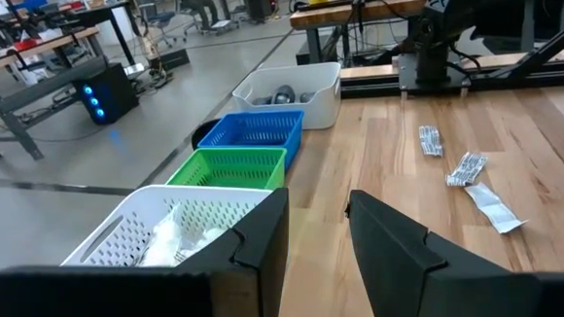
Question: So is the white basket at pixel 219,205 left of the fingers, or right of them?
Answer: left

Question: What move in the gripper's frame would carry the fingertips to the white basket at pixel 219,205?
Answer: left 9.3 centimeters, down 12.2 centimeters, forward 21.8 centimeters

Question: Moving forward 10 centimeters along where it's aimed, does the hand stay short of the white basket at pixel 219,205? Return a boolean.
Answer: true

